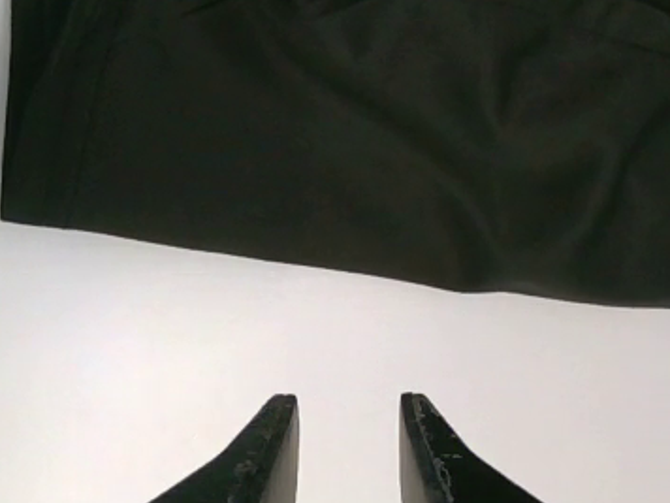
- point [390, 432] camera range (inches): 9.9
- measured depth of point [285, 102] (inches): 7.9
- sensor-to-point [441, 108] distance (inches): 8.3
- dist point [648, 383] to point [145, 464] (inches): 7.6
- point [648, 383]/point [145, 464] closer to camera: point [145, 464]
- distance from point [285, 102] to point [151, 438] (inches): 4.3
